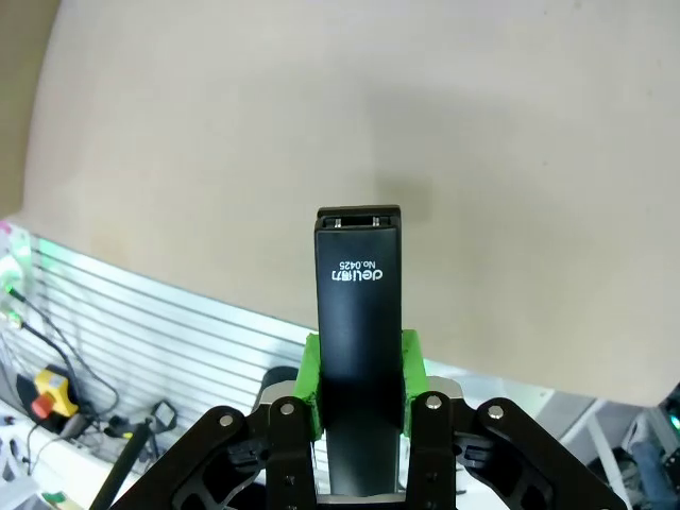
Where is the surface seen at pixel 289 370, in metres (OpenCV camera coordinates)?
(-0.069, 0.147, 0.511)

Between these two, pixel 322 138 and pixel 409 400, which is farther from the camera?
pixel 322 138

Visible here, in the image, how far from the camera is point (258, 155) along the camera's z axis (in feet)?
0.827

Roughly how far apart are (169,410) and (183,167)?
477mm

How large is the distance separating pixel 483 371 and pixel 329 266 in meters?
0.249

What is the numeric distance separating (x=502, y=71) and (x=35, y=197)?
1.330ft

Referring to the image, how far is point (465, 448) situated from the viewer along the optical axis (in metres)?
0.099

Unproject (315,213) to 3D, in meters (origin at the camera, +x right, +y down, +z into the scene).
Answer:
(-0.018, -0.034, 0.266)

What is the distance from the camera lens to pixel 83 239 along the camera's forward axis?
0.299 meters

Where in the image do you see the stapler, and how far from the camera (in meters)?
(359, 309), 0.119 meters

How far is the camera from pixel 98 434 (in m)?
0.637

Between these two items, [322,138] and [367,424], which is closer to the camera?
[367,424]

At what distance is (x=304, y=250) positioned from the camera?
279 mm

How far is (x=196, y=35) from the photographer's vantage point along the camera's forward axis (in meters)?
0.218

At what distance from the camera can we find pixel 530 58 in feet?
0.665

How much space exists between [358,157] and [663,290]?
0.289 m

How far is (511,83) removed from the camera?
0.212 m

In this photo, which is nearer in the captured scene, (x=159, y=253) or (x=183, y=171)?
(x=183, y=171)
